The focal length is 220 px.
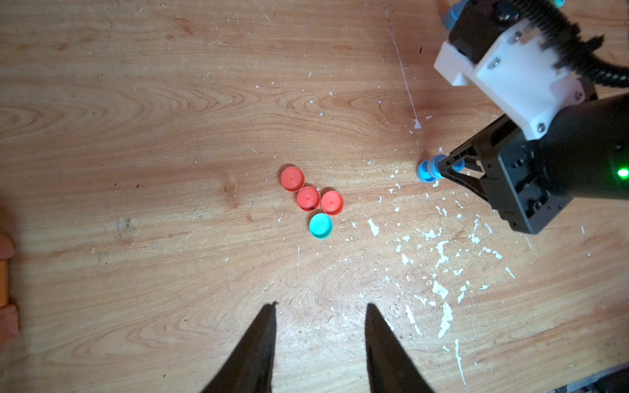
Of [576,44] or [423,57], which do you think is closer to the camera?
[576,44]

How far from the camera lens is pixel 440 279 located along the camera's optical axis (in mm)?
271

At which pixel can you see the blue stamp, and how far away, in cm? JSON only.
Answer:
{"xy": [429, 170], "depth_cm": 26.5}

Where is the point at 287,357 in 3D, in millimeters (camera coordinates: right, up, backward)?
(-31, -163, -229)

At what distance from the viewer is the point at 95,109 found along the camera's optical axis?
0.722 feet

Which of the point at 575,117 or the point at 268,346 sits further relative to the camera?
the point at 575,117

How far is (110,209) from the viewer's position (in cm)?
21.4

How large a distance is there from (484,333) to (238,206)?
1.083 feet

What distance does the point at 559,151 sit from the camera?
142 mm

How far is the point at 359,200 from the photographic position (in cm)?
26.2

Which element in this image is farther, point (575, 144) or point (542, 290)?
point (542, 290)

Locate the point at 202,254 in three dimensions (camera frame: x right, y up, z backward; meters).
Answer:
(-0.117, -0.061, -0.225)

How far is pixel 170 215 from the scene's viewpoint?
0.223m

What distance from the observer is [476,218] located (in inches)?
11.39

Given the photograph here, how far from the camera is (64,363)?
19.5 cm

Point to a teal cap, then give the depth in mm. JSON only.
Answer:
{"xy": [320, 225], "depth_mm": 246}

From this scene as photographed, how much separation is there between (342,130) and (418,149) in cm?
10.2

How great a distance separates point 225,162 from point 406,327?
0.888 feet

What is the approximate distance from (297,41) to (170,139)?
0.180m
